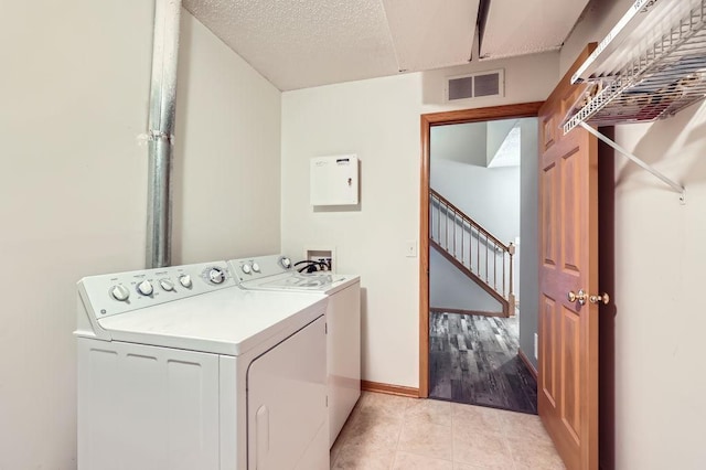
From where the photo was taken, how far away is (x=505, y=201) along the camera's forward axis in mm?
5016

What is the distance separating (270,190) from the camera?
2.39 meters

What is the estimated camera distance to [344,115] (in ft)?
7.81

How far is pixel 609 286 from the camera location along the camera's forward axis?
1383mm

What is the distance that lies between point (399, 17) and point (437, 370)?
2.60 metres

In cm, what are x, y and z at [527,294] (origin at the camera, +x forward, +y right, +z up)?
(275, 161, -54)

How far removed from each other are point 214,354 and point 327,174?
1.71m

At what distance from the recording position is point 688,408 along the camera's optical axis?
90 cm

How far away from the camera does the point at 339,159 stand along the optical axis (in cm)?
229

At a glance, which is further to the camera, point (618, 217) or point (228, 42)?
point (228, 42)

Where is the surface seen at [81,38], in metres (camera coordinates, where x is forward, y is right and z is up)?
(1.17, -1.07, 0.78)

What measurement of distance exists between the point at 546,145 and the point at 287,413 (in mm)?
1978

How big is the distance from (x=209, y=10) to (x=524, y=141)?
8.93 feet

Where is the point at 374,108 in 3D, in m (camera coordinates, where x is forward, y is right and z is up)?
(2.31, 0.17, 0.98)

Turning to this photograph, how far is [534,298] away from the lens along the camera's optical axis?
8.53ft

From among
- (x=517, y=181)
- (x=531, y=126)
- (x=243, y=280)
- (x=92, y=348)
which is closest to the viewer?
(x=92, y=348)

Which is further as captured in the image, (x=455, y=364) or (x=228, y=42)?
(x=455, y=364)

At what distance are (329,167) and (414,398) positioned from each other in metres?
1.85

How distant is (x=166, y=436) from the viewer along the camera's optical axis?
2.89 ft

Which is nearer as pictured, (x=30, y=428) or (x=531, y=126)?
(x=30, y=428)

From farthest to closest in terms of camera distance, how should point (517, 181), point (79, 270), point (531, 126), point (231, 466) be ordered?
point (517, 181), point (531, 126), point (79, 270), point (231, 466)

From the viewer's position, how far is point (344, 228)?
2383mm

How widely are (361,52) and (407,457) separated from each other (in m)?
2.47
